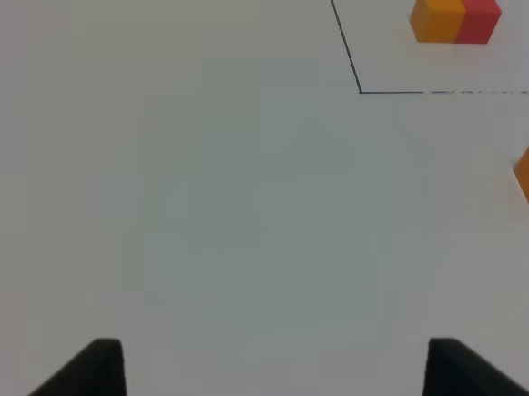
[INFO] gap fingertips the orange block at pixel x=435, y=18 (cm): 43.4
